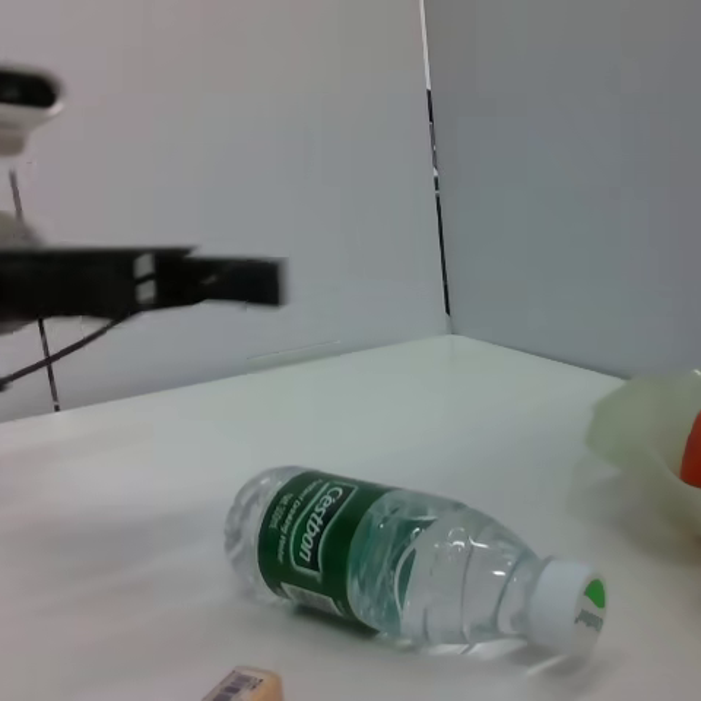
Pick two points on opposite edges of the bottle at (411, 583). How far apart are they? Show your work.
True span ≈ 6.1 cm
Edge pixels: (397, 642), (433, 495)
Span in the image = sqrt((433 - 397)^2 + (642 - 495)^2) = 151 px
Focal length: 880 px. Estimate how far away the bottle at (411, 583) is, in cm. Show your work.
Distance from the camera = focal length * true span / span in the image = 880 * 6.1 / 151 = 35.5 cm
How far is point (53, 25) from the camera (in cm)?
76.1
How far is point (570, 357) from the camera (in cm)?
81.1
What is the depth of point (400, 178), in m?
0.928
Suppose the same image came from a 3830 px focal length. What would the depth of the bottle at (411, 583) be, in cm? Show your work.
Distance from the camera = focal length * true span / span in the image = 3830 * 6.1 / 151 = 154.7 cm
